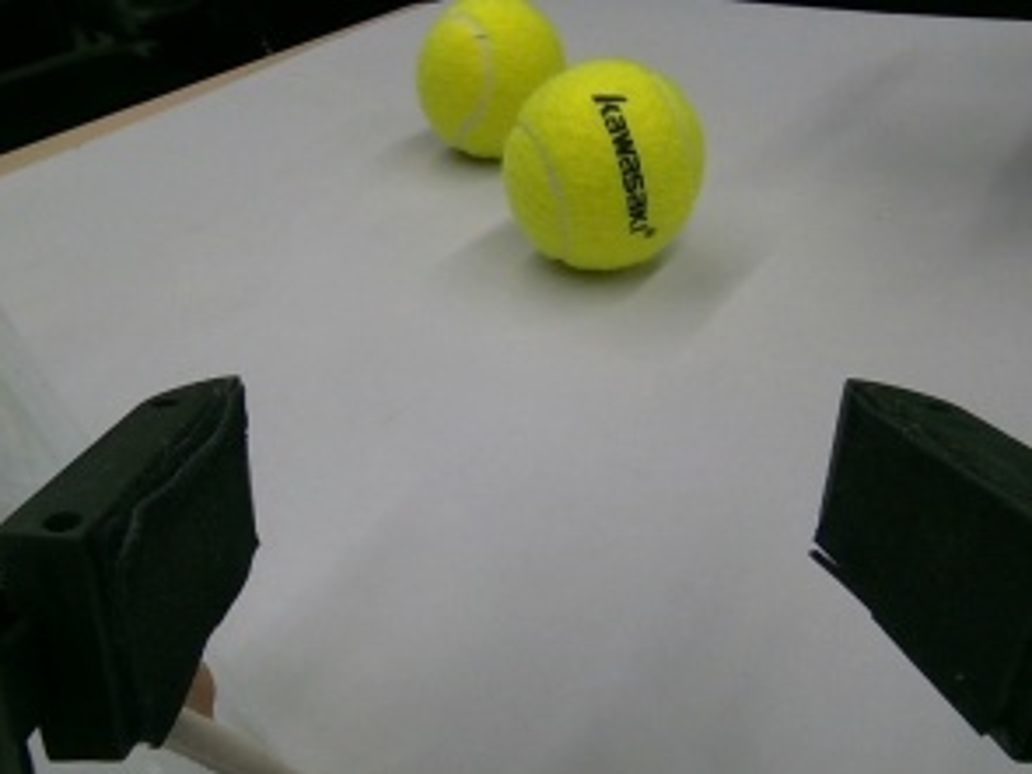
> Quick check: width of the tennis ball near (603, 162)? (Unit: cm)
6.2 cm wide.
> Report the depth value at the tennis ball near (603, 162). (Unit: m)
Close to 0.228 m.
